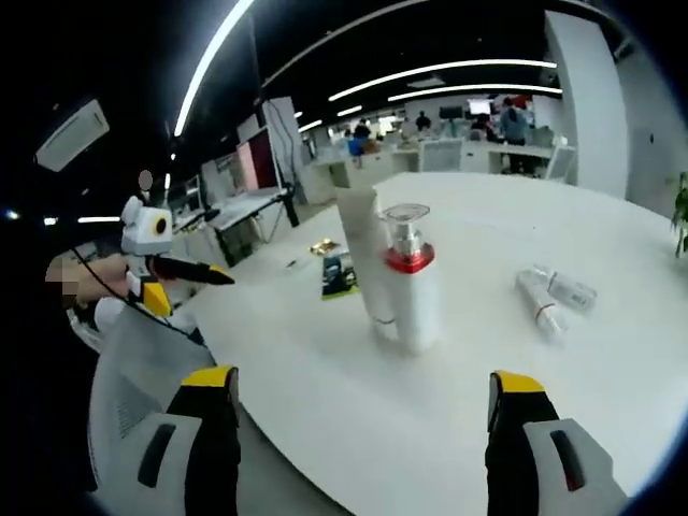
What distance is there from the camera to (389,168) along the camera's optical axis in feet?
8.34

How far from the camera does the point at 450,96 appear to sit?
4.04 m

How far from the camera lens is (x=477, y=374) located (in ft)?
0.66

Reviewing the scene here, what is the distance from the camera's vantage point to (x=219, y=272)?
0.30 m

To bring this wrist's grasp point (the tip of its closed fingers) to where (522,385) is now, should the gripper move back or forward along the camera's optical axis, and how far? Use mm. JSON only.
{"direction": "back", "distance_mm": 57}

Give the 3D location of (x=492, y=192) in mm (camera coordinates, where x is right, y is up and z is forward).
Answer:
(460, 256, 646)

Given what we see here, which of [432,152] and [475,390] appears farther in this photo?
[432,152]

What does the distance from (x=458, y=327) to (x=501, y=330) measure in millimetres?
59

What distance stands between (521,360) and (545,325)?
58 millimetres

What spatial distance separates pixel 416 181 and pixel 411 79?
552.3cm

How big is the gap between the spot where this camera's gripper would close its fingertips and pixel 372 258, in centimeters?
10.9

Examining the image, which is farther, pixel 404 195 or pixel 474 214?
pixel 404 195

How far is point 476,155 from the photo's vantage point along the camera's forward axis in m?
1.85

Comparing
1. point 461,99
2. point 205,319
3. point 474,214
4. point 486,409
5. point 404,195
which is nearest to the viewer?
point 486,409

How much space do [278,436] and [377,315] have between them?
185 millimetres

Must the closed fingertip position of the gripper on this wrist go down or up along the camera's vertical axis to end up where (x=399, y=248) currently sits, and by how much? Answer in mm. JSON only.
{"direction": "up", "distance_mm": 71}

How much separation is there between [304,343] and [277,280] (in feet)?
0.71

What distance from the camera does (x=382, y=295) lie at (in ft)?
0.77

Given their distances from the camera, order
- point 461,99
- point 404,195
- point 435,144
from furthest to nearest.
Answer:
point 461,99 → point 435,144 → point 404,195

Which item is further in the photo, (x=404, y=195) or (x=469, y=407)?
(x=404, y=195)

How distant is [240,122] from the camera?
0.56m

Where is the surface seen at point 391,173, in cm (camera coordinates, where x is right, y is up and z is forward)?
(40.9, 114.2, 256.4)

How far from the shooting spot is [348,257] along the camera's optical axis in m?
0.48

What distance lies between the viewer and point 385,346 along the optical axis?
0.27m

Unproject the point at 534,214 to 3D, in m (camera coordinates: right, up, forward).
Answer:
(0.480, 0.145, 0.466)

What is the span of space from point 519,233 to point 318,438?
52.0cm

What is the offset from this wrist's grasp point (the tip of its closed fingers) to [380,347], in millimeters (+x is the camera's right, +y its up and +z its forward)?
(16, -45, 143)
